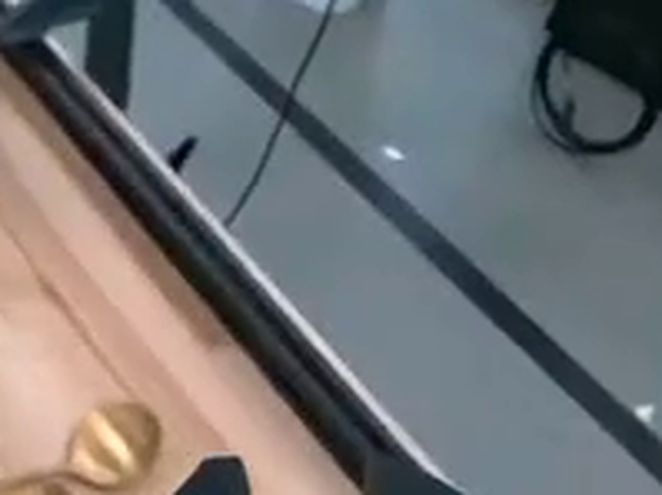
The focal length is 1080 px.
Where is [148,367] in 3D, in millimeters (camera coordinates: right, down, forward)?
(-85, 56, 493)

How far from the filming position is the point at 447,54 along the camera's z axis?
2506 millimetres

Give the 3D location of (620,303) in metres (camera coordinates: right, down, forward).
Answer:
(0.504, 0.103, 1.966)

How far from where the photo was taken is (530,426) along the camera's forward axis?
5.519ft

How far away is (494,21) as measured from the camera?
8.791 feet

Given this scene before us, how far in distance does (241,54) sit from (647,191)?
0.88 m

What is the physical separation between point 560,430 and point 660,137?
968mm

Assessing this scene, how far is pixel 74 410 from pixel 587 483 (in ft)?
4.22

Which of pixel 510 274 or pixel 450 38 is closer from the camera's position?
pixel 510 274

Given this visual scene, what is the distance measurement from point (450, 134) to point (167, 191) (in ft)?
5.67

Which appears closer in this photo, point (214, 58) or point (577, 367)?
point (577, 367)

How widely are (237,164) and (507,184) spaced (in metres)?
0.54

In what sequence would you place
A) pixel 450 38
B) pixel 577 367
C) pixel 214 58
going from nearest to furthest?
pixel 577 367 → pixel 214 58 → pixel 450 38

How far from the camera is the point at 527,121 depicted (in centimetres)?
236.7

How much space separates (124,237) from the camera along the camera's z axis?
55.6 cm

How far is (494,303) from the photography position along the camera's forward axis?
1.88 metres

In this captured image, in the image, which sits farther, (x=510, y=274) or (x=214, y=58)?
(x=214, y=58)

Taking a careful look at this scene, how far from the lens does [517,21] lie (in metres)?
2.71

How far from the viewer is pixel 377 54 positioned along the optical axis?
7.991ft

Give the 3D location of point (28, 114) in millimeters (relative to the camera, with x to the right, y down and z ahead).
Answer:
(-176, -77, 616)

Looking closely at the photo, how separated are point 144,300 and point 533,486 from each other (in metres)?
1.18

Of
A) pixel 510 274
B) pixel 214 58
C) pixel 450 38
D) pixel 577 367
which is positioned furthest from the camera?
pixel 450 38

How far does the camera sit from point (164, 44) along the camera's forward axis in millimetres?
2270
